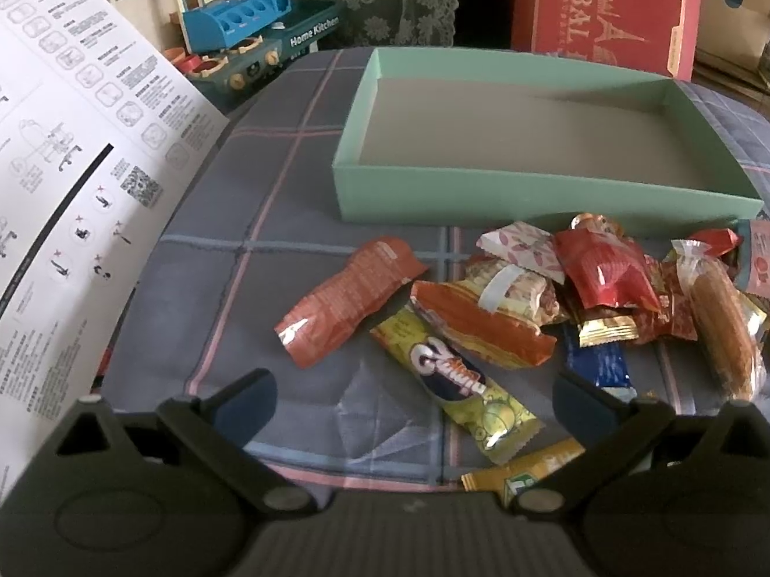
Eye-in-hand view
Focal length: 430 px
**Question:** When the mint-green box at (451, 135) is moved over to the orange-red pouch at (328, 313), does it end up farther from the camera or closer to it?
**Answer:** closer

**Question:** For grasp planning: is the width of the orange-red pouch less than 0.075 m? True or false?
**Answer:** True.

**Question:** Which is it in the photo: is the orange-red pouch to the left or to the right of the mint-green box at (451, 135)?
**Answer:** left

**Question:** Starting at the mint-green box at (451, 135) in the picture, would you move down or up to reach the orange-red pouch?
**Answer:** down

